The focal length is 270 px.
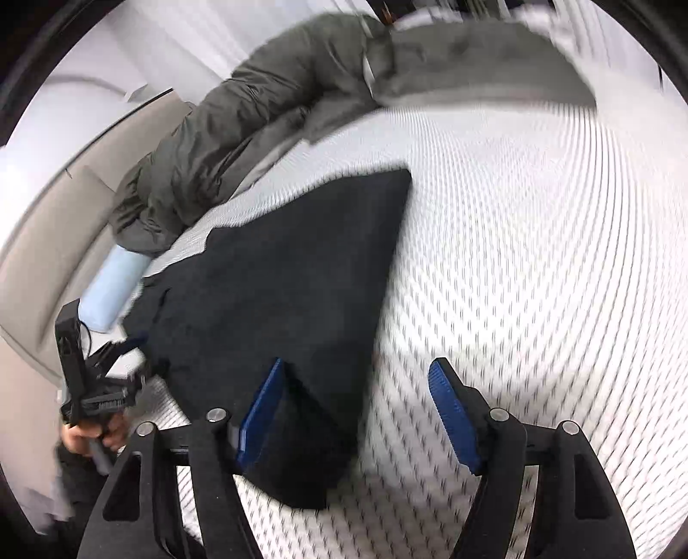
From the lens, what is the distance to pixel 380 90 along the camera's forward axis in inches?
18.33

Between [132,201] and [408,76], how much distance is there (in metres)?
0.943

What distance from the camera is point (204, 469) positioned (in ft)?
0.159

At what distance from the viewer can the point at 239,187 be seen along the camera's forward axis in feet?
1.947

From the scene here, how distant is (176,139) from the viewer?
0.513 metres

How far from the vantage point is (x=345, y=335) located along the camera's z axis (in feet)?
0.553

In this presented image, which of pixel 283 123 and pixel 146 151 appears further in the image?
pixel 146 151

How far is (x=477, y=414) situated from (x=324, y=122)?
2.060ft

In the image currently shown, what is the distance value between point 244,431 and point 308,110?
2.457 feet

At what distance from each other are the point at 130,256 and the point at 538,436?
3.564ft

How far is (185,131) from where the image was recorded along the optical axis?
0.502m

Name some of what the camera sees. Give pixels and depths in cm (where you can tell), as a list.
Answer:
- pants (279,279)
- light blue bolster (112,288)
- duvet (257,108): 54.7 cm

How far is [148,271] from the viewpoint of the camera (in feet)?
2.312

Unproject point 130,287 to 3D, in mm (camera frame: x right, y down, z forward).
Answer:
(-792, -33, 702)

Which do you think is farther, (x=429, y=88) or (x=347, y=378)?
(x=429, y=88)

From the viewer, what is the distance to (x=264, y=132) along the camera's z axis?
57.7 centimetres

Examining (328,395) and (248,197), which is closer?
(328,395)

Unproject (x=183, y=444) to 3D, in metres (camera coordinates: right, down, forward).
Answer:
(-0.052, 0.046, 0.061)
